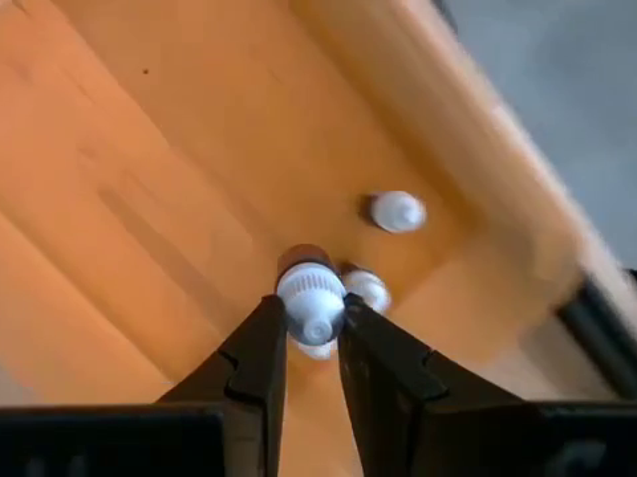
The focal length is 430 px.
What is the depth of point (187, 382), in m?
0.064
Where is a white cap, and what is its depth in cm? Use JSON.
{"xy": [397, 212], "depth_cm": 17.6}
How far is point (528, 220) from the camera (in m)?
0.174
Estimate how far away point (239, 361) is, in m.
0.070
